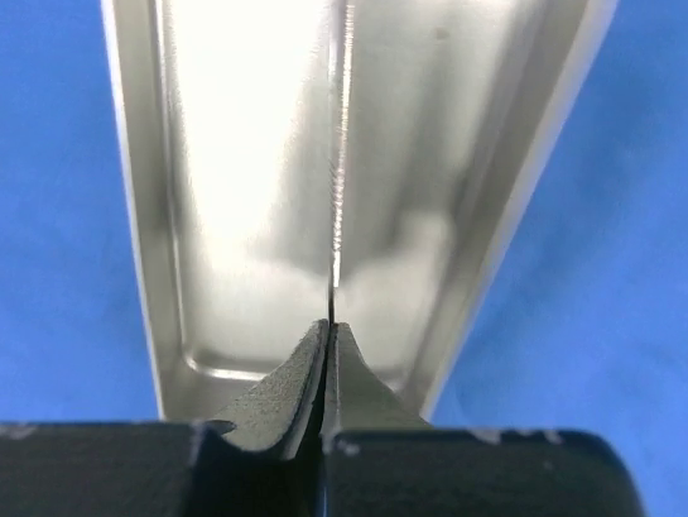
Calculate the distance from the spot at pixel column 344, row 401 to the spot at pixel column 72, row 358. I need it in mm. 143 millimeters
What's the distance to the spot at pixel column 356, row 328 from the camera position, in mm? 177 millimeters
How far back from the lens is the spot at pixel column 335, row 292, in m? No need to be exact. 0.17 meters
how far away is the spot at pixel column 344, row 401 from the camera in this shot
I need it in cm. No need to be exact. 8 centimeters
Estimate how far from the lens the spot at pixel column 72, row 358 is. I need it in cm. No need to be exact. 18 centimeters
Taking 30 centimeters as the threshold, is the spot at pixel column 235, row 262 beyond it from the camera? no
